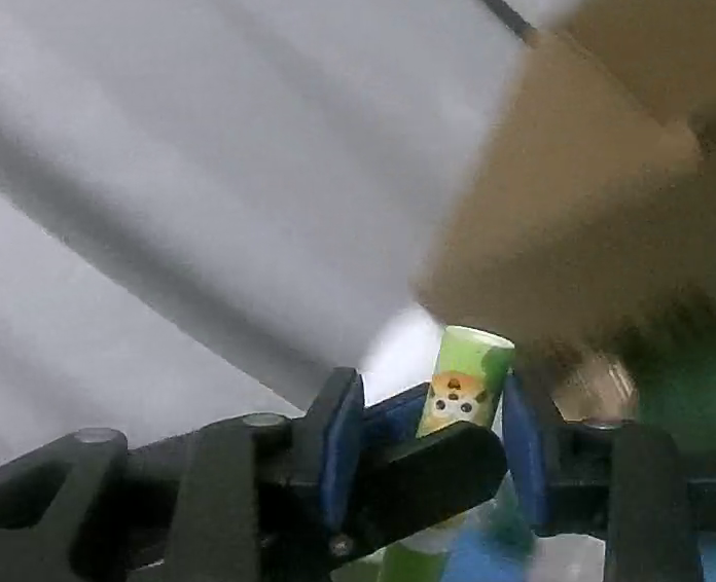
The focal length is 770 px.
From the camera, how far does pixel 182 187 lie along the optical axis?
3.534 feet

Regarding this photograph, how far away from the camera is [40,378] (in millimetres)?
1038

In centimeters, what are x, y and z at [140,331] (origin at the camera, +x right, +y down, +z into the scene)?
(-31.1, 6.2, 107.3)

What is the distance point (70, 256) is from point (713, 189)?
0.96m

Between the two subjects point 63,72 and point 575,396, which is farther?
point 63,72

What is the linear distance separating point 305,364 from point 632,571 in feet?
3.73

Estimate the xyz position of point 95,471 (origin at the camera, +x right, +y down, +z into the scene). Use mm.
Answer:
(-30, 21, 83)

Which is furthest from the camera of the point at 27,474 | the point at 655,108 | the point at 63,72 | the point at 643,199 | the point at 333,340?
the point at 333,340

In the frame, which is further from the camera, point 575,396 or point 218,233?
point 218,233

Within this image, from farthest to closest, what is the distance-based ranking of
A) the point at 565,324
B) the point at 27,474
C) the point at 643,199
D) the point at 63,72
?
the point at 63,72
the point at 565,324
the point at 643,199
the point at 27,474

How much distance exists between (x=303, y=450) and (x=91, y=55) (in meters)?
1.17

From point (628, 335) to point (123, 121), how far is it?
90.3 centimetres

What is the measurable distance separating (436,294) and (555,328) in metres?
0.06

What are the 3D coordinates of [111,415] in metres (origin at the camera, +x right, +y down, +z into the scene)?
(-0.358, 0.185, 1.071)

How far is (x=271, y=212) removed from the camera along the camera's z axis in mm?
1149

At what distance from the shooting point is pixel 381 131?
1.33 meters

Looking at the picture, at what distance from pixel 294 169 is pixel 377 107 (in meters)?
0.20

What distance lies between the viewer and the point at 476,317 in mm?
343

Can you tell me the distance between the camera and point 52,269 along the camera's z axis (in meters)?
1.03

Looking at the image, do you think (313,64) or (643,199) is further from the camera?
(313,64)

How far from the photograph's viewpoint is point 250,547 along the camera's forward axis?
7.0 centimetres

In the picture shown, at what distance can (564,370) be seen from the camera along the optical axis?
0.35 m

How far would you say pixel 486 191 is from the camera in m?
0.37
